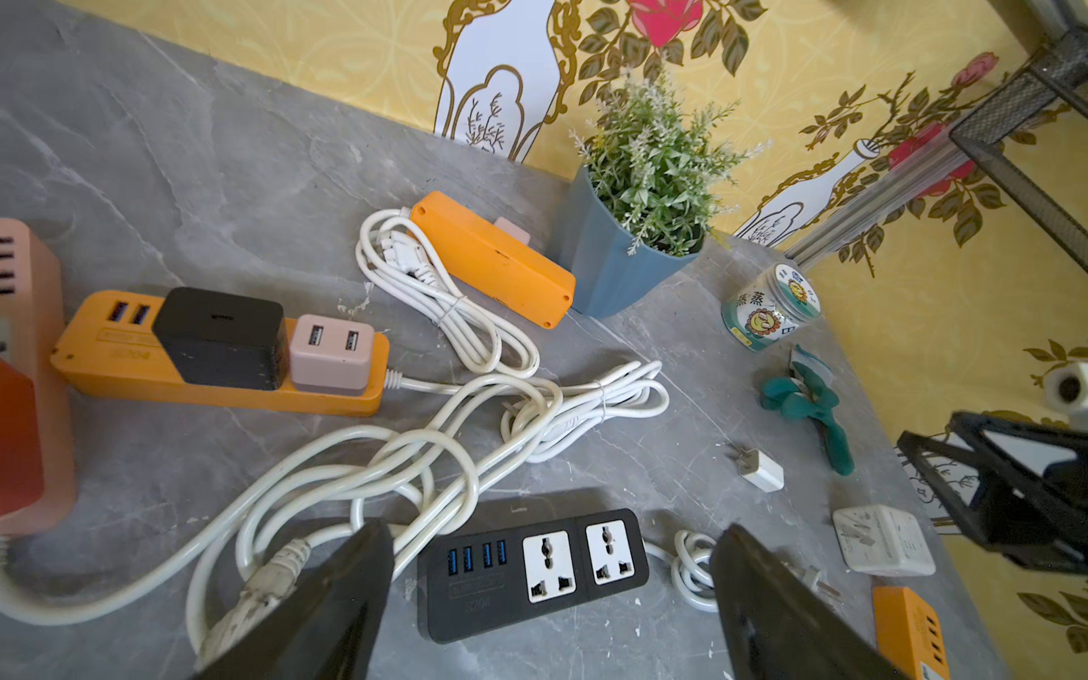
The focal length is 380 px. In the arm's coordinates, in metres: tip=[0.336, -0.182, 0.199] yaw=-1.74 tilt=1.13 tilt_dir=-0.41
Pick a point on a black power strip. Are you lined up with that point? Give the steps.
Black power strip: pixel (533, 574)
Spot straight below the gripper: (408, 583)
Offset right in the image ≈ 0.072 m
Offset up in the image ≈ 0.005 m
Image right, in the arm's axes = (cos(yaw), sin(yaw)) = (cos(-1.74), sin(-1.74)) = (-0.168, -0.986)
Image up, in the arm's axes = (-sin(yaw), cos(yaw)) = (0.986, -0.168)
Move = offset right · image right + offset up · image up = 0.072 · (-0.168, -0.986) + 0.005 · (0.986, -0.168) = (-0.007, -0.072) m
New position = tip + move = (0.336, -0.182) + (-0.007, -0.072) = (0.329, -0.254) m
Length of the move = √((-0.007)² + (-0.072)²) = 0.072 m
Lined up (within 0.02 m)? 0.072 ≥ 0.02, so no
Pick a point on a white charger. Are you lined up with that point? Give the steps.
White charger: pixel (764, 471)
Spot straight below the gripper: (408, 583)
Offset right in the image ≈ 0.327 m
Offset up in the image ≈ 0.097 m
Image right, in the arm's axes = (cos(yaw), sin(yaw)) = (cos(-1.74), sin(-1.74)) = (-0.168, -0.986)
Image up, in the arm's axes = (-sin(yaw), cos(yaw)) = (0.986, -0.168)
Move = offset right · image right + offset up · image up = 0.327 · (-0.168, -0.986) + 0.097 · (0.986, -0.168) = (0.041, -0.339) m
New position = tip + move = (0.336, -0.182) + (0.041, -0.339) = (0.377, -0.521) m
Length of the move = √(0.041² + (-0.339)²) = 0.341 m
Lined up (within 0.02 m)? 0.341 ≥ 0.02, so no
